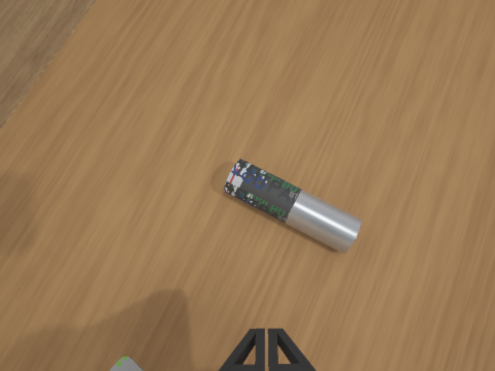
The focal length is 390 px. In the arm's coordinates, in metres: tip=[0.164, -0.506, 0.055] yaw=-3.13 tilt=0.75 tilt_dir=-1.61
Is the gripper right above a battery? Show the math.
Battery: pixel (293, 205)
Where the gripper would land if lowered straight down: (259, 324)
Error right in the image: about 0.016 m
Error up in the image: about 0.052 m
Image right, in the arm's axes = (cos(yaw), sin(yaw)) = (cos(-3.13), sin(-3.13)) = (-1.000, -0.012)
Image up, in the arm's axes = (-sin(yaw), cos(yaw)) = (0.012, -1.000)
Move = error right * image right + error up * image up = 0.016 * (-1.000, -0.012) + 0.052 * (0.012, -1.000) = (-0.015, -0.052) m
New position = tip + move = (0.164, -0.506) + (-0.015, -0.052) = (0.149, -0.558) m
Distance to move = sqrt((-0.015)^2 + (-0.052)^2) = 0.054 m
Lined up (within 0.02 m)? 0.054 >= 0.02, so no
